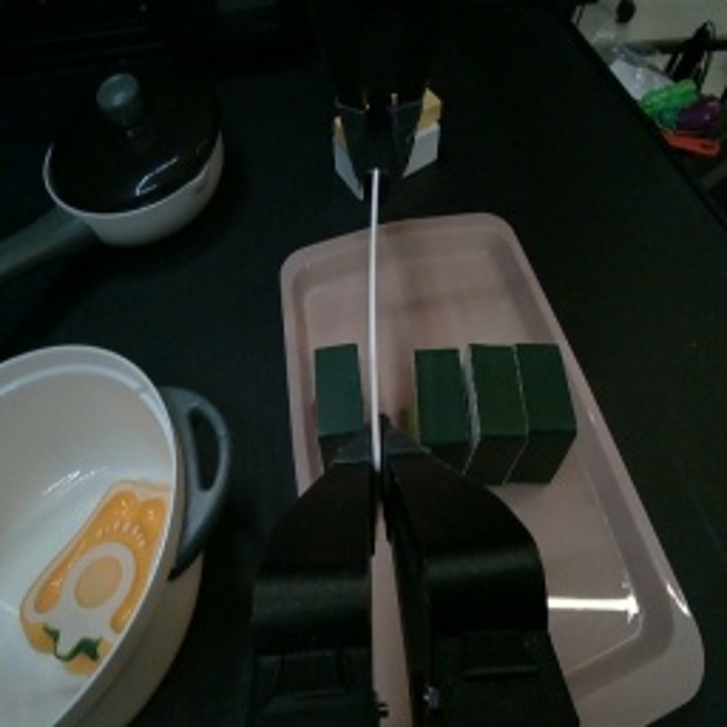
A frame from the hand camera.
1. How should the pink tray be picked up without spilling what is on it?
Hold it by opposite edges and keep it level so the green blocks don't slide.
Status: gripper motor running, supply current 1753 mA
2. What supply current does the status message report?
1753 mA
3. From where this photo was taken, how far away is the spot located at [126, 143]? Answer in centimeters. Just the number.
31
4. I'd like the distance from the camera to the point at [29, 330]. Answer in centimeters. Just the number.
30
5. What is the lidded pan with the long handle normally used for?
It is normally used for heating or cooking food, such as sauces, on a stove.
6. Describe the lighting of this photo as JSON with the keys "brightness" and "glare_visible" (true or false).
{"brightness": "dim", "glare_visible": true}
7. What's the front-to-back distance from the point at [711, 478] to the point at [694, 322], relative to the camera? Answer in centimeters. Just the number.
5
